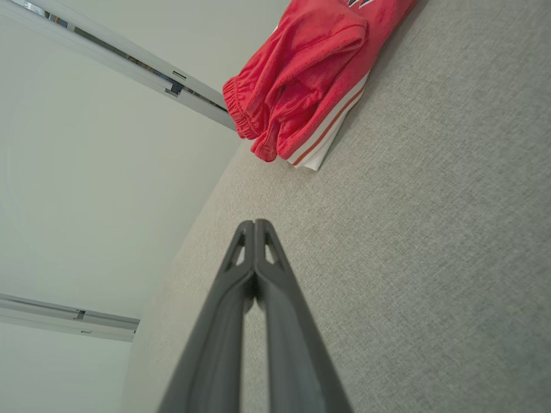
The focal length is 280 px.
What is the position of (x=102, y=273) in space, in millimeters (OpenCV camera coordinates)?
(-659, 259, 1014)

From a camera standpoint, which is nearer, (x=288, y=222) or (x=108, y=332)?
(x=288, y=222)

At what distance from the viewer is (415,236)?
0.178 m

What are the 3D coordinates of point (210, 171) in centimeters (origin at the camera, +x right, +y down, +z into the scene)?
(-21.0, -11.4, 90.0)

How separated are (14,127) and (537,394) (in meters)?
1.013

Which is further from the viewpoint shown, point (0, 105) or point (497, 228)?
point (0, 105)

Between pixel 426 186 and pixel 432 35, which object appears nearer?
pixel 426 186

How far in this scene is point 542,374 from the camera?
12.5cm

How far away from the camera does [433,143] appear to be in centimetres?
18.6

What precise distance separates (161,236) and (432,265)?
97.1 centimetres

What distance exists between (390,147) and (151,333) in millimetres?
534

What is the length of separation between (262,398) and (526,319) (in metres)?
0.189

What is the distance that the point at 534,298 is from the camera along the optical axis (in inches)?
5.21

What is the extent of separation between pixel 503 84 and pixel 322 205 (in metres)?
0.134

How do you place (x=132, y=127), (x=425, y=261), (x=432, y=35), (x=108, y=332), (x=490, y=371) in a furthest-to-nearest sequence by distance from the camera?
(x=108, y=332) > (x=132, y=127) > (x=432, y=35) > (x=425, y=261) > (x=490, y=371)

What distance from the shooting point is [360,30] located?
0.652 ft

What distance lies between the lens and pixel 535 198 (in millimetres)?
141

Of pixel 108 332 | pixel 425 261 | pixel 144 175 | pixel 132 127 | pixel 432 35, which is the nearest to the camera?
pixel 425 261

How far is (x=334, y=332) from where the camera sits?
7.87 inches

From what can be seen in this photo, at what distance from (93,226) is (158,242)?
0.736 ft

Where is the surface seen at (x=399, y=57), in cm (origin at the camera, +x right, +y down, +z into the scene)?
(9.7, -11.7, 23.0)

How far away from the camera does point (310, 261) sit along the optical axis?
0.234 meters

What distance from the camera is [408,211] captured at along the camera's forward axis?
185mm
